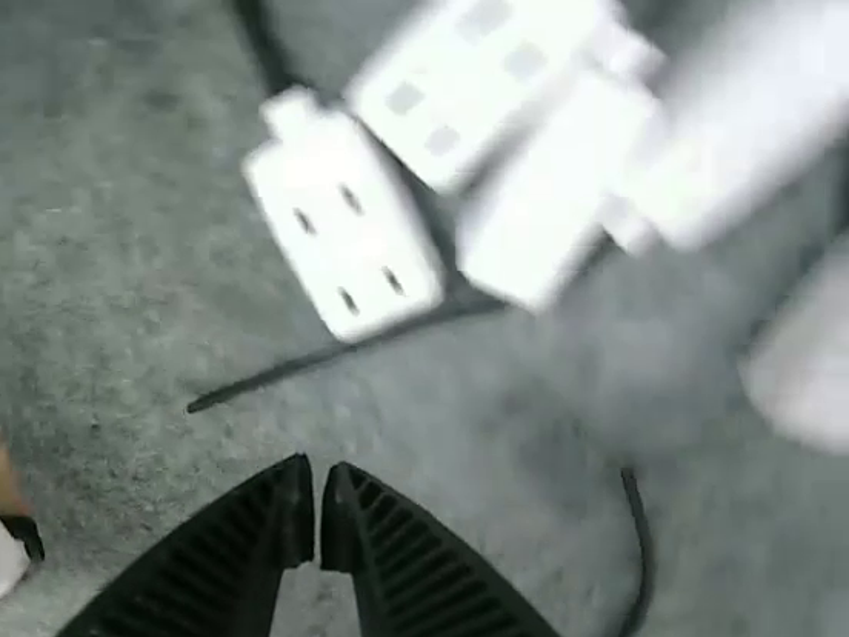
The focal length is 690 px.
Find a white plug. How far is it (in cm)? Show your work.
Location: (345, 223)
Edge pixels: (278, 243), (397, 179)
Apparent span = √((397 - 278)² + (243 - 179)²) = 135 px
Physical span ≈ 3.3 cm
Distance from the camera = focal length · physical span / apparent span = 690 · 3.3 / 135 = 16.9 cm
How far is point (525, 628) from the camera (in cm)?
8.9
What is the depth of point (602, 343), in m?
0.189
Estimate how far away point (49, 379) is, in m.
0.212
